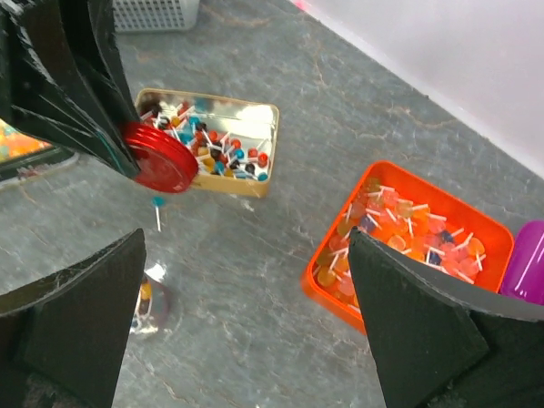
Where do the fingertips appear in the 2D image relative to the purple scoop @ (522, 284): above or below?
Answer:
The fingertips appear above the purple scoop @ (522, 284) in the 2D image.
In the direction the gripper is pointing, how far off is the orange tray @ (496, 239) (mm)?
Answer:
146 millimeters from the fingertips.
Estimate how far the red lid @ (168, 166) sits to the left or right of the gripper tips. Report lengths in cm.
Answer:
Best guess: 5.2 centimeters to the left.
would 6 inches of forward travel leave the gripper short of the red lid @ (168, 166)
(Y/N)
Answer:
N
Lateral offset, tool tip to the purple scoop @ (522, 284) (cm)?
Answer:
For the purple scoop @ (522, 284): 31.4 centimeters to the right.
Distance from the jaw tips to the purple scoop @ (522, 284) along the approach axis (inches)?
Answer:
About 3.8 inches, forward only.
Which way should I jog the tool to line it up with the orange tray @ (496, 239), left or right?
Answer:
Right for the orange tray @ (496, 239).
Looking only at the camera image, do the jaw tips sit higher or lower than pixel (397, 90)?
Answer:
The jaw tips are lower in the camera image.
